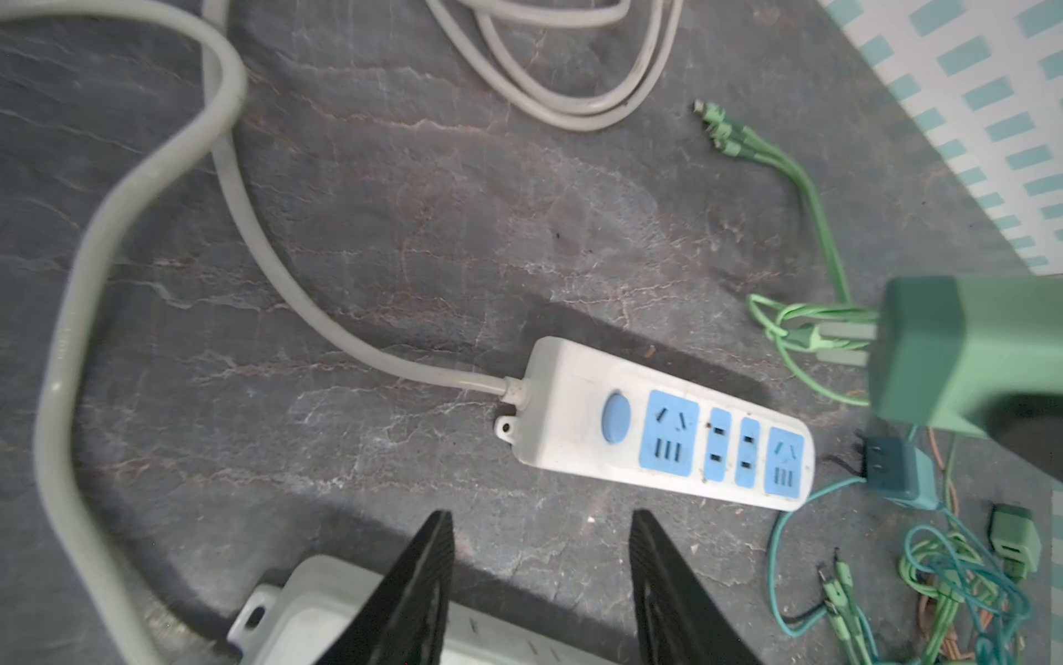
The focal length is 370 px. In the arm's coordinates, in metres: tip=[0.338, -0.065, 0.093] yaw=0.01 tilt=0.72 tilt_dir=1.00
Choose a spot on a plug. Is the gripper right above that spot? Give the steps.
Plug: pixel (966, 351)
Going straight down, the gripper lands at: (456, 465)
Gap right in the image ≈ 0.098 m
Gap up in the image ≈ 0.043 m
Image right, in the arm's axes = (cos(yaw), sin(yaw)) = (cos(0.01), sin(0.01)) = (1.000, 0.010)
Image up, in the arm's axes = (-sin(yaw), cos(yaw)) = (-0.010, 1.000)
Move = gap right · image right + gap up · image up = 0.098 · (1.000, 0.010) + 0.043 · (-0.010, 1.000) = (0.098, 0.044) m
New position = tip + move = (0.338, -0.065) + (0.098, 0.044) = (0.436, -0.021) m
Distance to move = √(0.098² + 0.044²) = 0.107 m
Lined up (within 0.02 m)? 0.107 ≥ 0.02, so no
